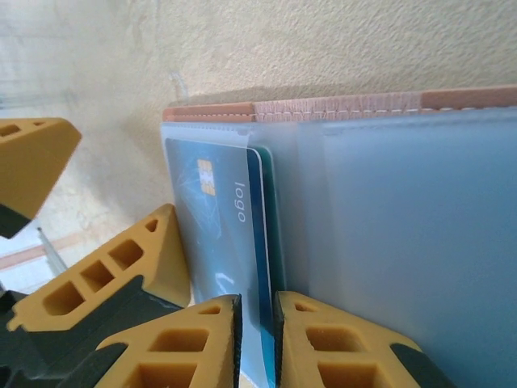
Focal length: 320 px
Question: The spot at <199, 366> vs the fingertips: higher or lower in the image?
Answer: The spot at <199, 366> is lower in the image.

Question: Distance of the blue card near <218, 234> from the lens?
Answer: The depth is 10.4 cm.

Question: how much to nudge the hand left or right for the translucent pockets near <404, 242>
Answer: Estimate: 2.9 cm to the right.

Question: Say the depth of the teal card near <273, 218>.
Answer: 8.5 cm, roughly.

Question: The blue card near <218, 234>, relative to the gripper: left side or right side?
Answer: I'm going with left.

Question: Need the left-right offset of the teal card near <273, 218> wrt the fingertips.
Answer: I'd say 0.4 cm to the right.

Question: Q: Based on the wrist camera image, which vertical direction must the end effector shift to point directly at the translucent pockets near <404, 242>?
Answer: In the picture, up.

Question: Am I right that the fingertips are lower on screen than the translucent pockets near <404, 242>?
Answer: Yes.

